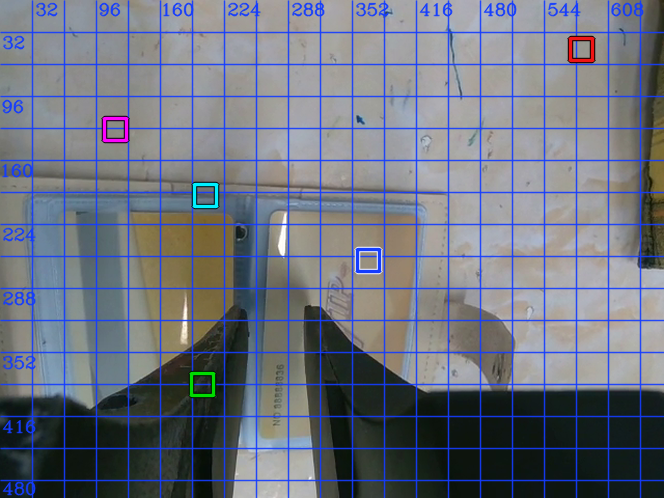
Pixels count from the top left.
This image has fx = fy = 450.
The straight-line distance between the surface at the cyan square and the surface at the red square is 0.146 m.
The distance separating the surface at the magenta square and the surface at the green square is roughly 0.098 m.
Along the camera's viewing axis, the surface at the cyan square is 0.150 m out.
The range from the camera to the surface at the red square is 0.172 m.
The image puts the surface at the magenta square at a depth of 0.138 m.
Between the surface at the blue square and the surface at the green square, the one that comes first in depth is the surface at the green square.
